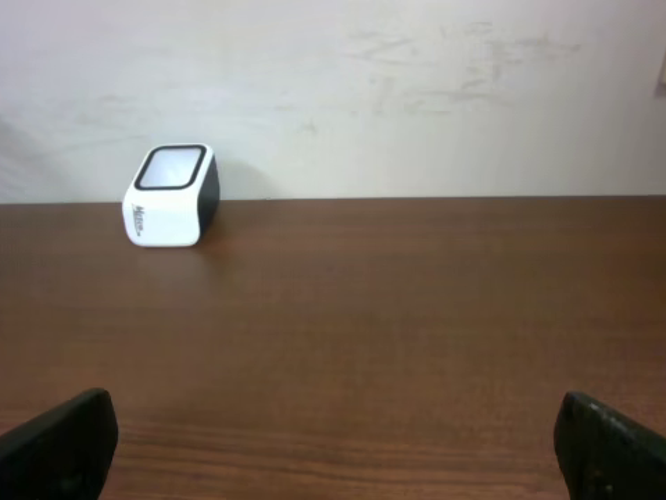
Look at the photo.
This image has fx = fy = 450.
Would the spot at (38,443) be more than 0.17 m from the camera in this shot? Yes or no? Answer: no
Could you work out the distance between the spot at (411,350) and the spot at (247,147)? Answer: 0.377 m
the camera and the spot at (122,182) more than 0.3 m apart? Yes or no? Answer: yes
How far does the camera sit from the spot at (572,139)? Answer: 0.568 m
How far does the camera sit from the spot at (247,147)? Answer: 0.609 m
